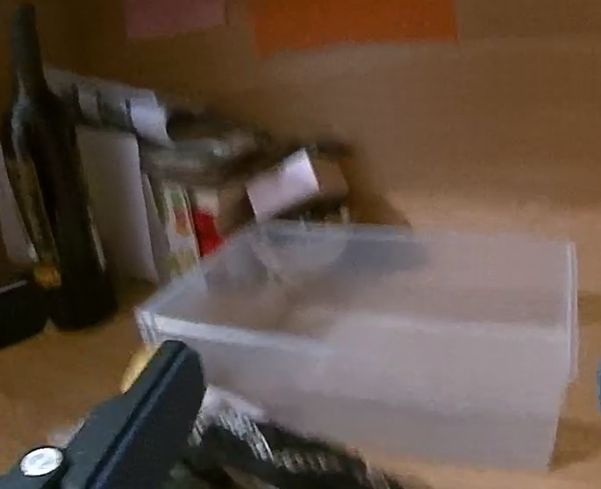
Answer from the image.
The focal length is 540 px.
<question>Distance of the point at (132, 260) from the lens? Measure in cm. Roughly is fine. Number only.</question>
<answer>54</answer>
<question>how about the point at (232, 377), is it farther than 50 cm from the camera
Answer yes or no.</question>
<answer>No</answer>
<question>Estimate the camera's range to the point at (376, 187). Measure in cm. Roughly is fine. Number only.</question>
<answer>52</answer>
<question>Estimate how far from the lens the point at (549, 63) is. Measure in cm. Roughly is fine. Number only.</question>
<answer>40</answer>
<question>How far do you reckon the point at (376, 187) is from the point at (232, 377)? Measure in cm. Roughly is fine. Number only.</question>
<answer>27</answer>
